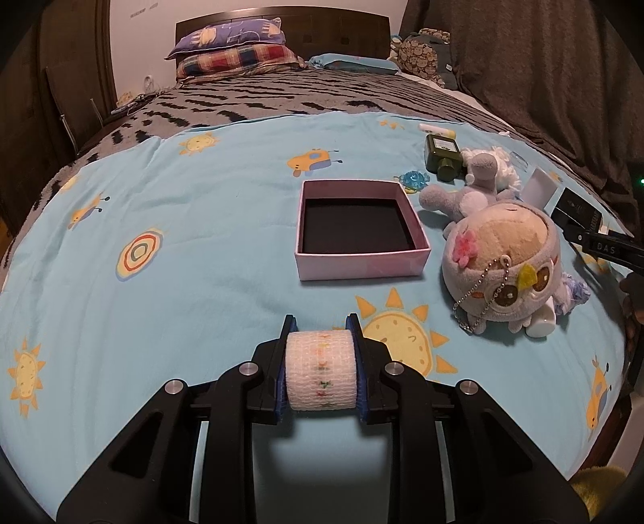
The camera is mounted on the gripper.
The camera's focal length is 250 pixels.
The nearer to the camera, of pixel (184,194) and pixel (173,370), is pixel (173,370).
The nearer to the camera, of pixel (435,319) and pixel (401,399), is pixel (401,399).
The nearer to the camera, of pixel (222,431) and pixel (511,181), is pixel (222,431).
Pixel (187,111) sits 491 millimetres from the camera.
